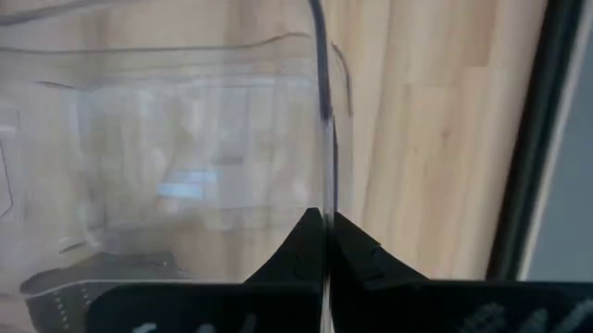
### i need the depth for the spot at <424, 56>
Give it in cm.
Roughly 28.3 cm.

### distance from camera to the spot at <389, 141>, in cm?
Roughly 30.5 cm.

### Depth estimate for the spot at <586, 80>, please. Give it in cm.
Roughly 27.8 cm.

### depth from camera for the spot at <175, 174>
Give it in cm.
Roughly 31.0 cm.

